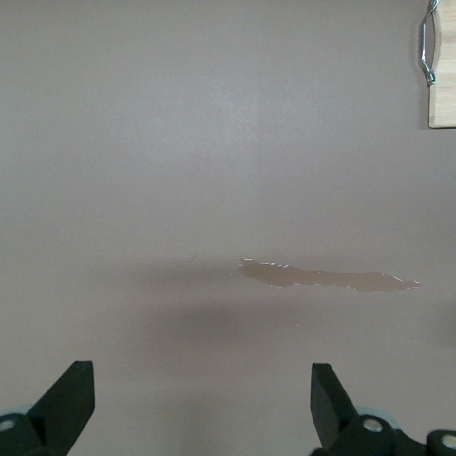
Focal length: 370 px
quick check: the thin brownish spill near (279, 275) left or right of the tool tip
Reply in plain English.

Aligning the TCP with the thin brownish spill near (279, 275) requires a shift to the right.

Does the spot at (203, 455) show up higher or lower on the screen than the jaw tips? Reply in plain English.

In the image, the spot at (203, 455) appears lower than the jaw tips.

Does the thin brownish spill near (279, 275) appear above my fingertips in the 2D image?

Yes.

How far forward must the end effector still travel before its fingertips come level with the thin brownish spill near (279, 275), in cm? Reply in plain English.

Counting only the direction the gripper points, the thin brownish spill near (279, 275) is ahead of the jaw tips by 40.7 centimeters.

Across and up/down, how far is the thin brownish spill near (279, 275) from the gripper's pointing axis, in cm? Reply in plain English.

Aligning the claw with the thin brownish spill near (279, 275) in gripper coordinates takes 9.1 centimeters right and 4.2 centimeters down.

